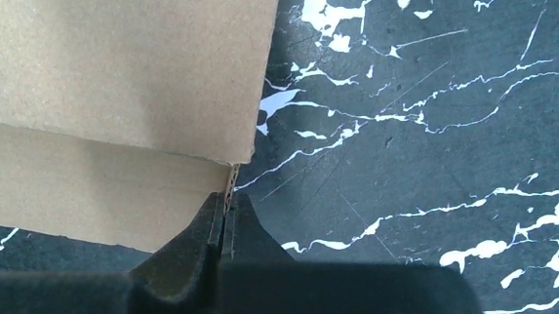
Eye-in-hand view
<question>Sideways adjustment for the box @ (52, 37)?</question>
<answer>0.036 meters to the left</answer>
<question>Depth to the box, please.</question>
<answer>0.093 meters</answer>
